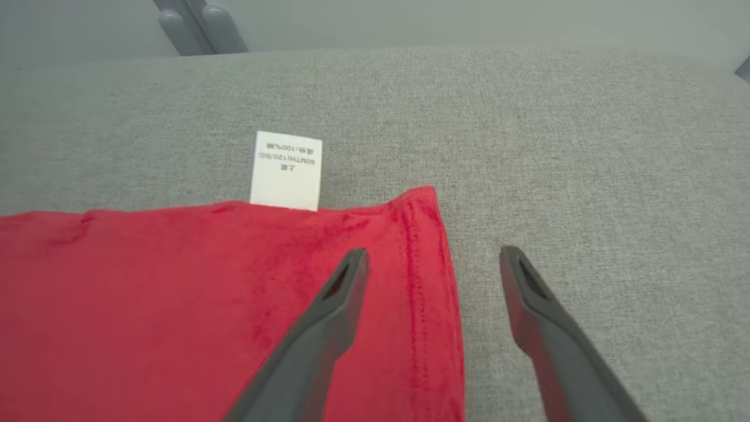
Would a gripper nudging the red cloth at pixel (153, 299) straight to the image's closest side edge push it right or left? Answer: Left
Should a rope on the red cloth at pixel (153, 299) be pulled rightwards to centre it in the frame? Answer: Yes
